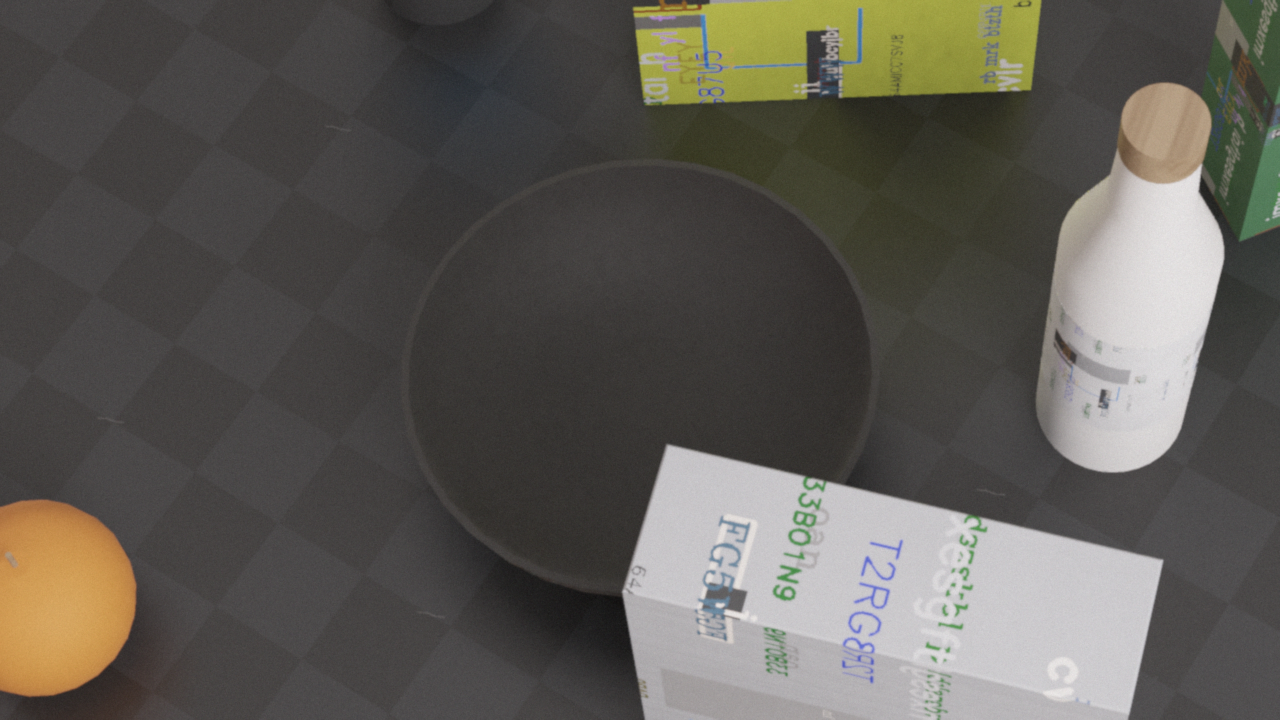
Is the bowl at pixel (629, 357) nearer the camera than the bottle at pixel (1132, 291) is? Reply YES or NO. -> NO
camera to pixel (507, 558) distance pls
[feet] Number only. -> 3.8
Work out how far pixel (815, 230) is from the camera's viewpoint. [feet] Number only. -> 3.9
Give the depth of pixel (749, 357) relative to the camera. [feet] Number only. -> 4.0
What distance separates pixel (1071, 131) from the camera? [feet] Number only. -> 4.2
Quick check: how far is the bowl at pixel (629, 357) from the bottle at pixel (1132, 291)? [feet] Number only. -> 0.8
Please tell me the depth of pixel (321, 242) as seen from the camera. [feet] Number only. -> 4.2
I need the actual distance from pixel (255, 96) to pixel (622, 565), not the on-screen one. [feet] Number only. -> 0.9
